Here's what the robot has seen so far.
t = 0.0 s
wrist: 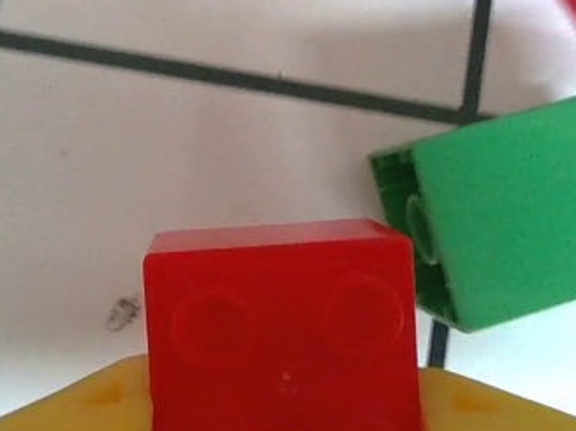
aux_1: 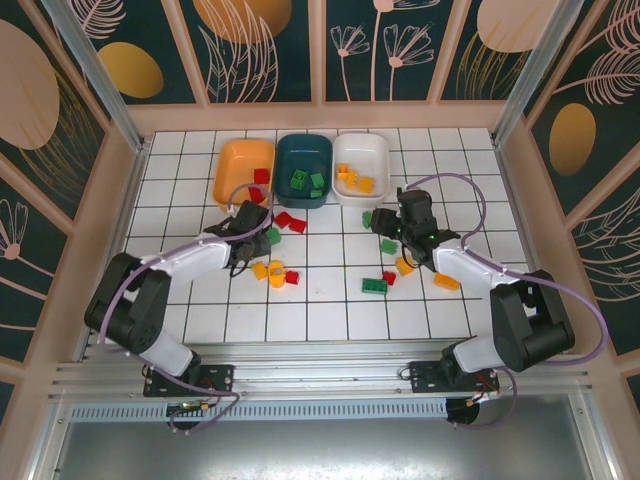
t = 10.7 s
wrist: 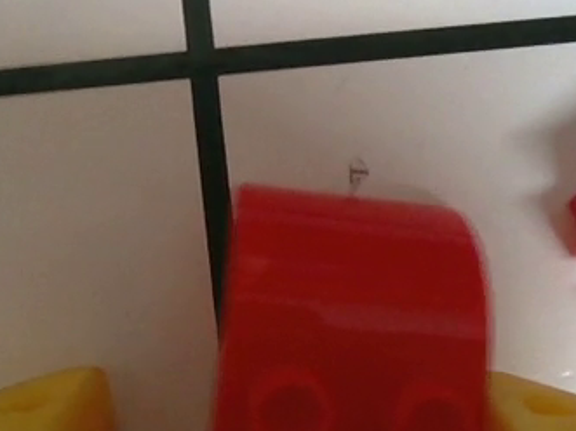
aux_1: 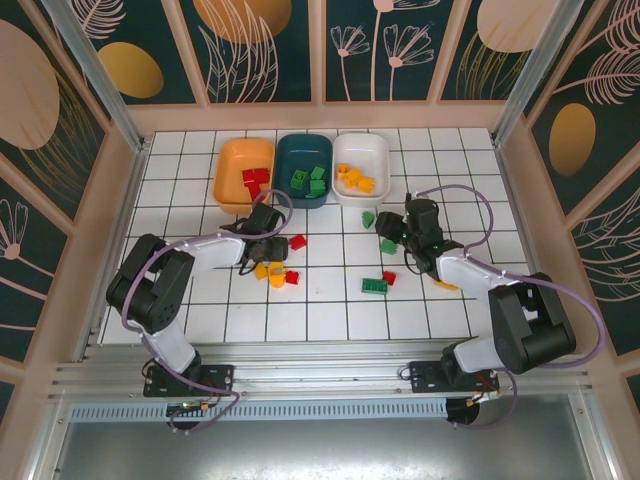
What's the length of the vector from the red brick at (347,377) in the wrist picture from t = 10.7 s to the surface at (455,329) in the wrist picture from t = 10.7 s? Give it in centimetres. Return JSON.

{"estimate_cm": 1.4}

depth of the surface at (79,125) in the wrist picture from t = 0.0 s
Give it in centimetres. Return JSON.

{"estimate_cm": 13.4}

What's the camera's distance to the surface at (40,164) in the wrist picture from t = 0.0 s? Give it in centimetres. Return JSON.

{"estimate_cm": 13.3}

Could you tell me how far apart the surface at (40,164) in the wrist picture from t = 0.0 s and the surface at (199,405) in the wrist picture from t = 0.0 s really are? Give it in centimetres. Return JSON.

{"estimate_cm": 8.4}

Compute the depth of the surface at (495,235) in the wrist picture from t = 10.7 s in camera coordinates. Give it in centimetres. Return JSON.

{"estimate_cm": 10.2}

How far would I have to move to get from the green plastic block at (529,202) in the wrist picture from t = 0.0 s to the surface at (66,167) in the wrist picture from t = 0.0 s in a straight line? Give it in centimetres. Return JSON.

{"estimate_cm": 8.5}

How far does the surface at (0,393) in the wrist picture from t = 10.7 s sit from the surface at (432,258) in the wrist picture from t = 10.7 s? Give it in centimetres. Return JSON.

{"estimate_cm": 5.5}

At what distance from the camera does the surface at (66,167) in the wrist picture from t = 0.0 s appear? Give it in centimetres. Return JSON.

{"estimate_cm": 13.3}

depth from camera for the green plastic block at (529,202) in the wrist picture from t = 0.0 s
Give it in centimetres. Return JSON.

{"estimate_cm": 11.2}

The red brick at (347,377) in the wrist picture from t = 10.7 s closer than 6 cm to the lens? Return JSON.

{"estimate": false}

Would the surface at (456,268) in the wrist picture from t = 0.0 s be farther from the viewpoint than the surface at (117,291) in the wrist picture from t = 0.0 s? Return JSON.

{"estimate": false}

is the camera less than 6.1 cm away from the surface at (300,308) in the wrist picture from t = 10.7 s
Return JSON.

{"estimate": false}

